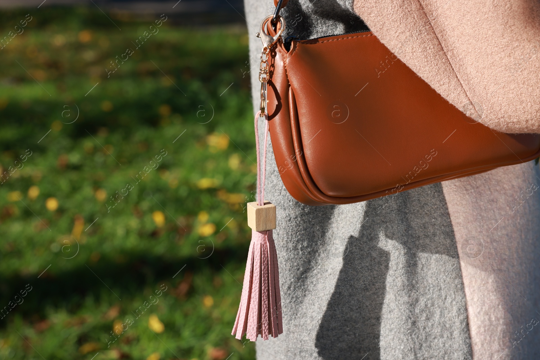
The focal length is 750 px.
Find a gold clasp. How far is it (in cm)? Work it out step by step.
Location: (268, 37)
Edge pixels: (262, 47), (279, 15)
Size in pixels = √((279 − 262)² + (47 − 15)²) = 36 px
Physical size ≈ 2.2 cm
Distance = focal length × physical size ÷ size in pixels = 750 × 2.2 ÷ 36 = 45.8 cm
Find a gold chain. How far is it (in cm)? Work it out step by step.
Location: (263, 78)
Edge pixels: (262, 115), (264, 46)
Size in pixels = √((264 − 262)² + (115 − 46)²) = 69 px
Physical size ≈ 4.2 cm
Distance = focal length × physical size ÷ size in pixels = 750 × 4.2 ÷ 69 = 45.7 cm
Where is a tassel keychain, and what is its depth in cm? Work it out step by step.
Location: (262, 240)
Edge pixels: (253, 340), (267, 19)
Size in pixels = √((267 − 253)² + (340 − 19)²) = 321 px
Physical size ≈ 21.4 cm
Distance = focal length × physical size ÷ size in pixels = 750 × 21.4 ÷ 321 = 50.0 cm
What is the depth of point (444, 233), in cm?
51.8
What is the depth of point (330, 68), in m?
0.462
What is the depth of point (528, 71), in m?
0.440
